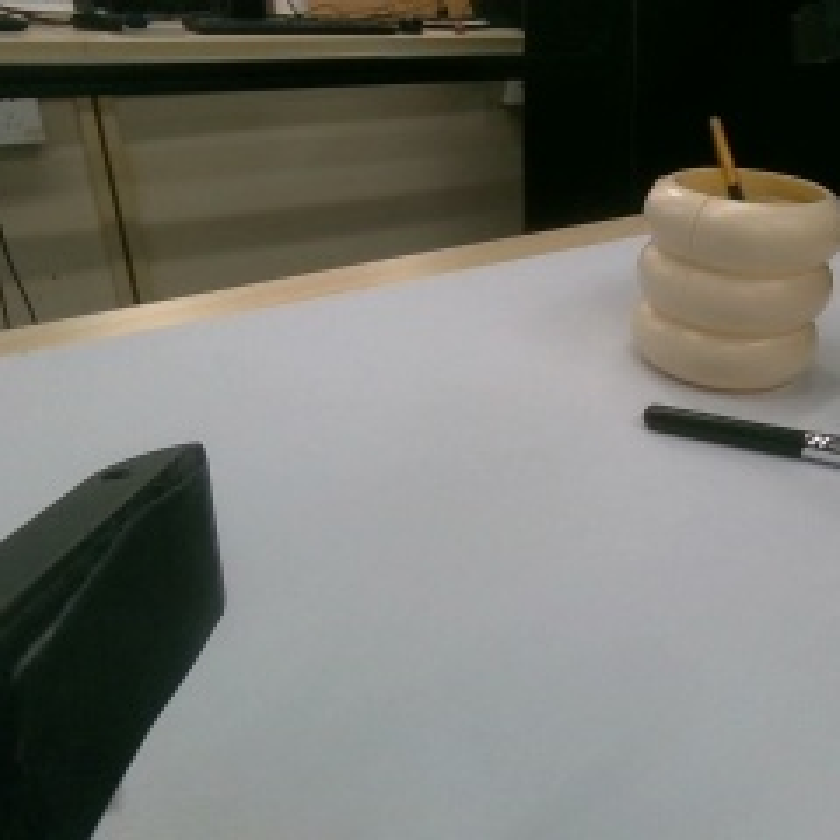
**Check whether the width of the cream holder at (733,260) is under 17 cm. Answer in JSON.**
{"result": true}

